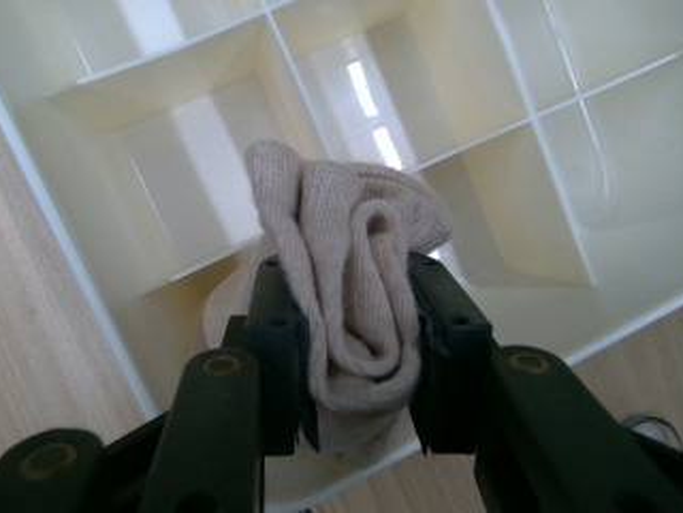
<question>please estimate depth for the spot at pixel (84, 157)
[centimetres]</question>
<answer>Looks like 12.8 centimeters.</answer>
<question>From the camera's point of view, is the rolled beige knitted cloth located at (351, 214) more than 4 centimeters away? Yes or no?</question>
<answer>yes</answer>
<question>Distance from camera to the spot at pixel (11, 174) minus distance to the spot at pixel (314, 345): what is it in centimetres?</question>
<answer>7.9 centimeters.</answer>
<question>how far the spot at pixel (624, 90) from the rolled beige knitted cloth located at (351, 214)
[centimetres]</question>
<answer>Somewhere around 15.3 centimeters.</answer>
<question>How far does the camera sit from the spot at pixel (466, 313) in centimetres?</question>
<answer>It's about 7.6 centimeters away.</answer>
